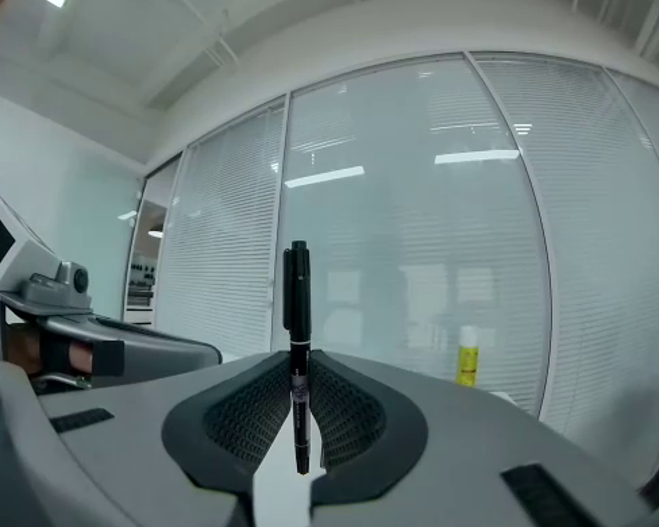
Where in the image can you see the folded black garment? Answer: Not in this picture.
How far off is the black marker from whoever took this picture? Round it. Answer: 4 inches.
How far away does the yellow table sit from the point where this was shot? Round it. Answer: Yellow table not found.
